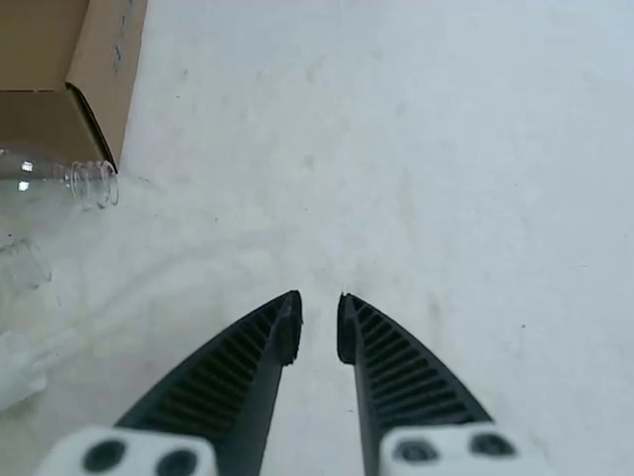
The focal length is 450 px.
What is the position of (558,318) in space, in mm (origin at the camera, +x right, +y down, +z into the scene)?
(132, 44, 246)

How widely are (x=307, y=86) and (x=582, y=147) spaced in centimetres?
19.3

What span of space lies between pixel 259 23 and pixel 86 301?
0.709 ft

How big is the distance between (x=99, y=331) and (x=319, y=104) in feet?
0.596

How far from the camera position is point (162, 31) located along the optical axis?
0.981 feet

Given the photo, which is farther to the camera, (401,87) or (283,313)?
(401,87)

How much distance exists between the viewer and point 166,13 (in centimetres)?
30.7

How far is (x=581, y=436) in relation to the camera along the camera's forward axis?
21.8 cm

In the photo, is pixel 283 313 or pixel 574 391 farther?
pixel 574 391

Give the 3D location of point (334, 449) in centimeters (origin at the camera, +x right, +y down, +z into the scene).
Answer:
(0.8, 9.4, 20.2)

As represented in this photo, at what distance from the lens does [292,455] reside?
200 millimetres

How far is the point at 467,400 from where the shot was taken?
0.088 meters

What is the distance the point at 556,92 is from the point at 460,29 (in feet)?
0.283

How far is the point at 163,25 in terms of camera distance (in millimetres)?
302

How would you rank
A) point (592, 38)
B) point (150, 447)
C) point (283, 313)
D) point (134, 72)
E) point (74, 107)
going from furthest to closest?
1. point (592, 38)
2. point (134, 72)
3. point (74, 107)
4. point (283, 313)
5. point (150, 447)

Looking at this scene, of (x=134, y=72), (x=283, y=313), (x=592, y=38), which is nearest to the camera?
(x=283, y=313)

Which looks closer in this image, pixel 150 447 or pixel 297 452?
pixel 150 447

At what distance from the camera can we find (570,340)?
0.240 metres

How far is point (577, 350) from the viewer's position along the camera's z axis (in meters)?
0.238

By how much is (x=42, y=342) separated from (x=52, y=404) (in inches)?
1.09

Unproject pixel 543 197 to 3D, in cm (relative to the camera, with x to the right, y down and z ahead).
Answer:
(14.3, -2.6, 28.5)

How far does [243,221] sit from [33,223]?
102mm

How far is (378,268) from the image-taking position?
0.806ft
